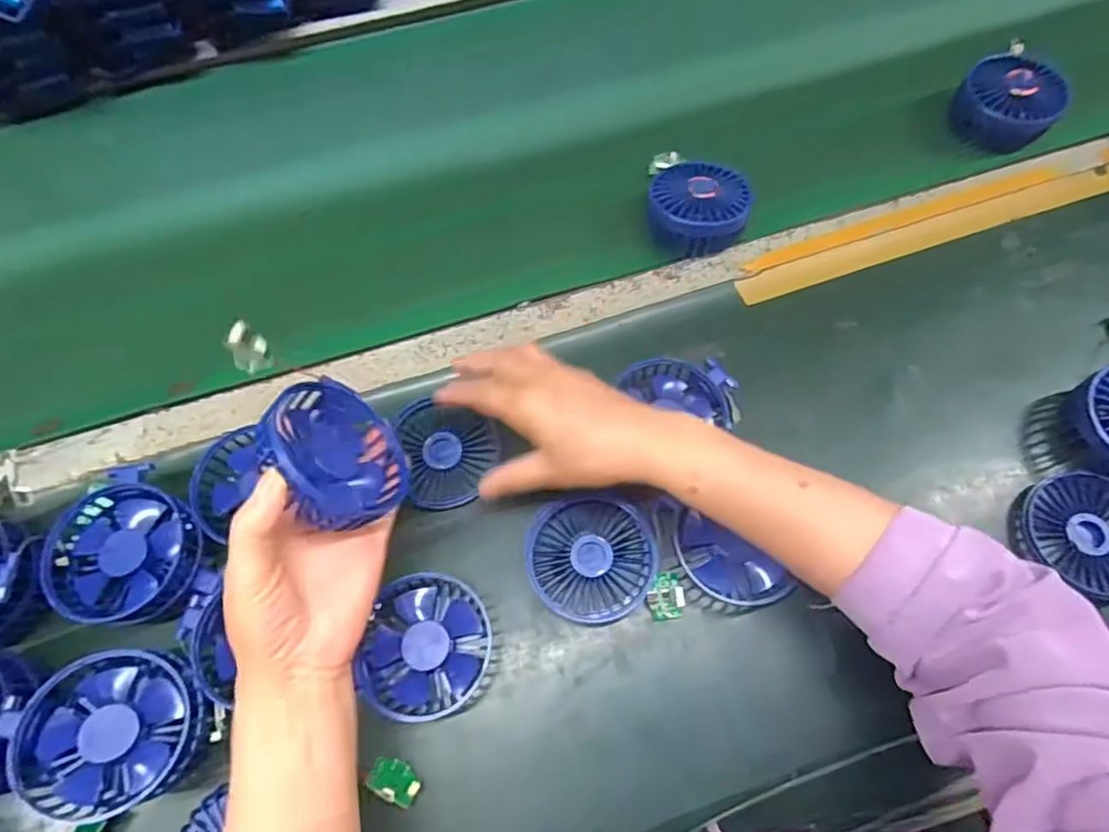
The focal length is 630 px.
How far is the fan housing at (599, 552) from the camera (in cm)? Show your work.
Opposite edges: (526, 560), (658, 560)
Real size ≈ 9.4 cm
Size in the image = 658 - 526 = 132 px
Distance from the camera = focal length * real size / size in the image = 630 * 9.4 / 132 = 44.9 cm
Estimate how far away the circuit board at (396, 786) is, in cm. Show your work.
Opposite edges: (372, 766), (417, 796)
Real size ≈ 3.4 cm
Size in the image = sqrt((417 - 372)^2 + (796 - 766)^2) = 54 px
Distance from the camera = focal length * real size / size in the image = 630 * 3.4 / 54 = 39.7 cm
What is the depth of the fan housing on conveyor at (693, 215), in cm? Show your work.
Opposite edges: (646, 209), (751, 209)
Real size ≈ 9.0 cm
Size in the image = 751 - 646 = 105 px
Distance from the camera = focal length * real size / size in the image = 630 * 9.0 / 105 = 54.0 cm
